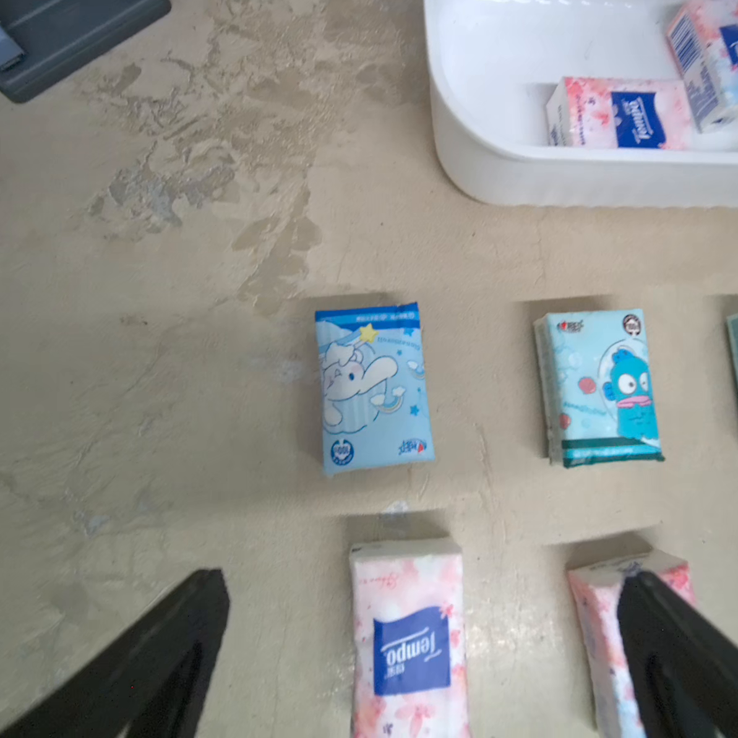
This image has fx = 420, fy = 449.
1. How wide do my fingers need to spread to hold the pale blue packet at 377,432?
It's about 4.7 cm across.
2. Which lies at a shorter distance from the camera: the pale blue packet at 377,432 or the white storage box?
The pale blue packet, it seems.
